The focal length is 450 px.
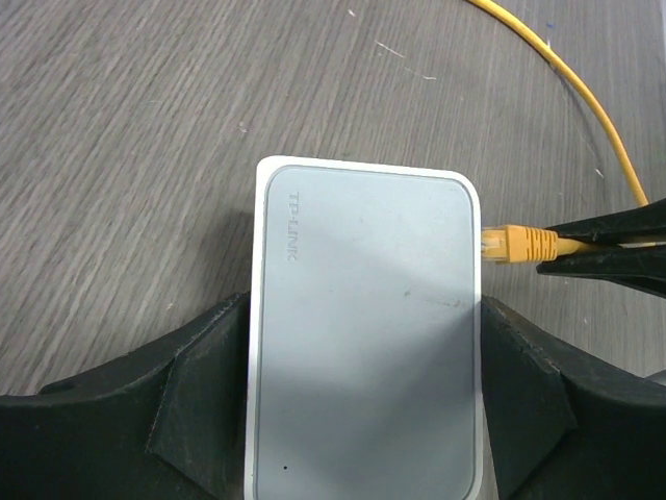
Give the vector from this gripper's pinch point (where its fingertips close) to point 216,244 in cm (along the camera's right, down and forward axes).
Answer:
(-4.9, -2.1, 0.8)

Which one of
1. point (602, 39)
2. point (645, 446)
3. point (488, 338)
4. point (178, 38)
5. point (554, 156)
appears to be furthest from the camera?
point (602, 39)

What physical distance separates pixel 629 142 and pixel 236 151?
303 millimetres

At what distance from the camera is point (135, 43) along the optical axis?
16.5 centimetres

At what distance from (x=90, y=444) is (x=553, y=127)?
29.5cm

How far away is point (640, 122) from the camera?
34.0 cm

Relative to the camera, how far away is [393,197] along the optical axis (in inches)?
5.17

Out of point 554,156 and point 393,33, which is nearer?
point 393,33

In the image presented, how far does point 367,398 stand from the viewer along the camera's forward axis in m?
0.122

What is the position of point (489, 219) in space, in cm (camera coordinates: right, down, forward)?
(8.1, -1.6, 22.5)

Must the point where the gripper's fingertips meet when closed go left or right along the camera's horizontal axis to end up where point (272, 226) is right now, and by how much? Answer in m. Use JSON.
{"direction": "left", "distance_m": 0.026}

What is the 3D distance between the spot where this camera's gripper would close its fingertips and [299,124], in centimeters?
8.4

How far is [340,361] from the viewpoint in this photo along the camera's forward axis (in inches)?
4.82

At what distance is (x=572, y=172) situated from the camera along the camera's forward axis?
273 millimetres

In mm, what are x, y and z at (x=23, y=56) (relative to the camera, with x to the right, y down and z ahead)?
(-96, -60, 147)

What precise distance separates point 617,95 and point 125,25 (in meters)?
0.343

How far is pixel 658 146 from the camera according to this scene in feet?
1.127

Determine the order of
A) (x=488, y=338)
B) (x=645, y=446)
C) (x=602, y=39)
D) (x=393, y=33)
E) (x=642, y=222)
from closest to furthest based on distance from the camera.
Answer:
1. (x=645, y=446)
2. (x=488, y=338)
3. (x=642, y=222)
4. (x=393, y=33)
5. (x=602, y=39)

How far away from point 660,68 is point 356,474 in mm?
465

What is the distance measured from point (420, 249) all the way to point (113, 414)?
88mm

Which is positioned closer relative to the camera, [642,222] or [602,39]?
[642,222]

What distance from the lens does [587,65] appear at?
1.062 ft

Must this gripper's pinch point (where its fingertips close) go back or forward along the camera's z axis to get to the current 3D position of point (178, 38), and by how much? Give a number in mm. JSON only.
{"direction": "forward", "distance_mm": 24}

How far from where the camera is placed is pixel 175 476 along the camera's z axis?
90 mm

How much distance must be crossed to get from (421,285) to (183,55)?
123mm

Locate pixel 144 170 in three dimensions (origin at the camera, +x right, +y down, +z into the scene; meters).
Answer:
(-0.062, -0.026, 0.153)

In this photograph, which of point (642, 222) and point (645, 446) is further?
point (642, 222)
